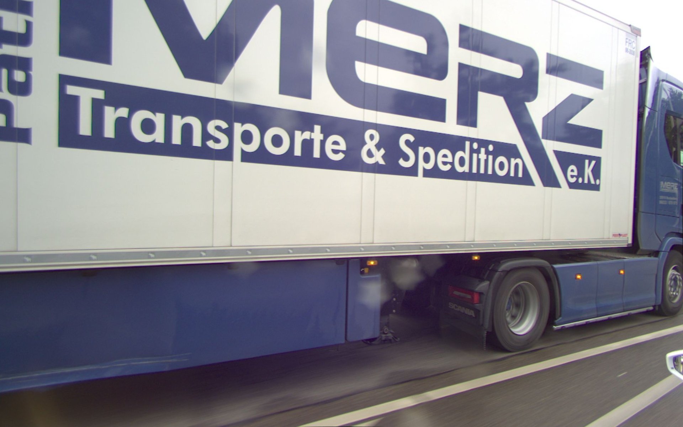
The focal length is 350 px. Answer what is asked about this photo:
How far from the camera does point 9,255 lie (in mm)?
1946

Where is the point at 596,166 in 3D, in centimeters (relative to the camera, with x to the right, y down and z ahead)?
(321, -61, 447)

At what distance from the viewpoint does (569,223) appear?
14.0 ft

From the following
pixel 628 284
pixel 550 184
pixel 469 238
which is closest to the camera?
pixel 469 238

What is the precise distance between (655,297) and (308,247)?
602 centimetres

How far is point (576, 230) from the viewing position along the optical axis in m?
4.36

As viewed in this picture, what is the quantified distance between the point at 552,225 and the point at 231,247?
3.67 metres

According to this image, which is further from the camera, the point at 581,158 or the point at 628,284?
the point at 628,284

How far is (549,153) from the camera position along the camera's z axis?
403 cm

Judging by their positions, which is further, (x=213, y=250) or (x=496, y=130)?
(x=496, y=130)

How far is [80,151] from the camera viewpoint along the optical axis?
2153 mm

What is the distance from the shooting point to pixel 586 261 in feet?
15.0

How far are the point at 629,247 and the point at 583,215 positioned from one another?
144 cm

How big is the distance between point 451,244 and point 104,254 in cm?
286

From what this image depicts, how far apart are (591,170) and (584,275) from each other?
1.28m

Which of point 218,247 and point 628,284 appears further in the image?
point 628,284

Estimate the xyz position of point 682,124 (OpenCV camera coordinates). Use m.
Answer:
(5.49, -1.42, 5.68)

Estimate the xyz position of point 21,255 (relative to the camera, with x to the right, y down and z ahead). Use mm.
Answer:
(-1810, 212, 1967)

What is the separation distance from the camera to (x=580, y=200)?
4.37m

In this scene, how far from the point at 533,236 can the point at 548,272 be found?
0.52m

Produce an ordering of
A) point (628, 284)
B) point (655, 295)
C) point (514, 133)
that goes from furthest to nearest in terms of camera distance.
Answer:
point (655, 295) → point (628, 284) → point (514, 133)

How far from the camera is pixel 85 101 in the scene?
2.15 meters

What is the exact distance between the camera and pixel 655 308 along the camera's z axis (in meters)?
5.85
